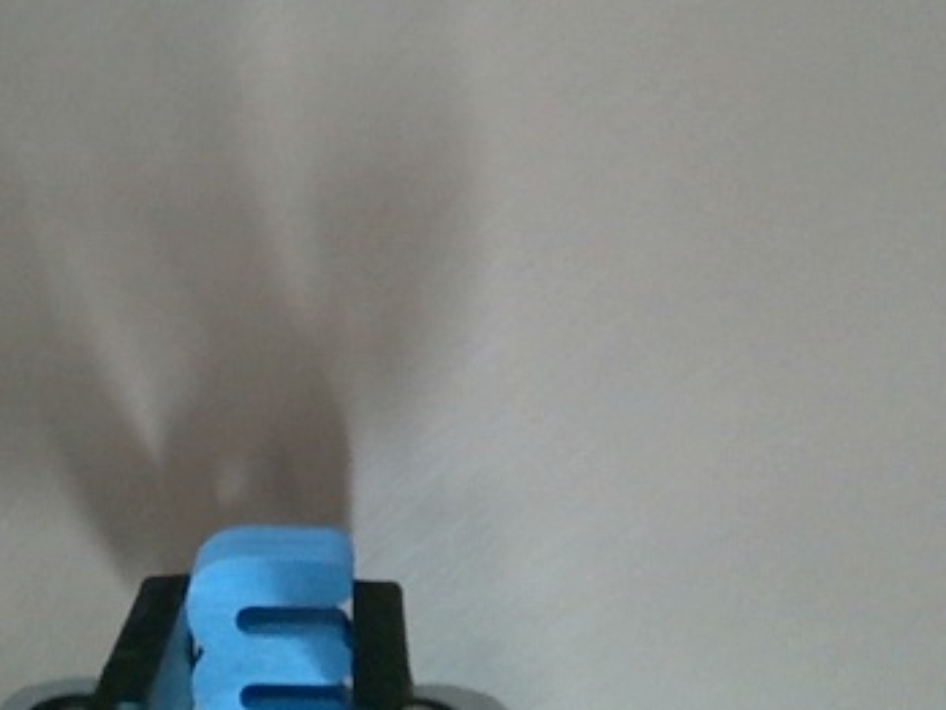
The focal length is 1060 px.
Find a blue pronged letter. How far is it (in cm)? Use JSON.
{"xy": [273, 640], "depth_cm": 14.3}
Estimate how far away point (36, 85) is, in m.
0.15
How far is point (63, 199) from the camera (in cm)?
15.7
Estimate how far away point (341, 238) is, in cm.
16.3
